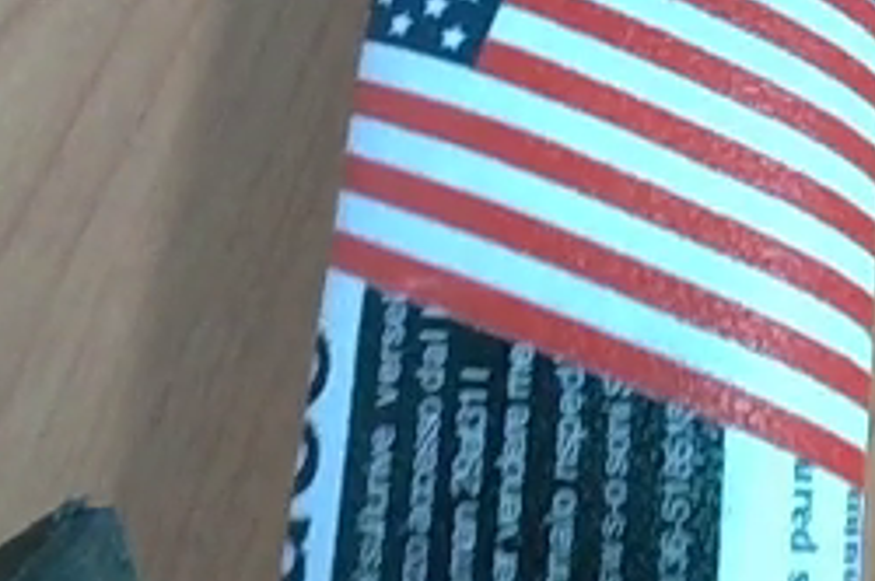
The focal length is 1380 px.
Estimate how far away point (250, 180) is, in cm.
17.9
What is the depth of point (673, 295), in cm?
13.6
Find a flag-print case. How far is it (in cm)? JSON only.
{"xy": [572, 579], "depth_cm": 12.9}
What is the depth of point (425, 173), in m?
0.139
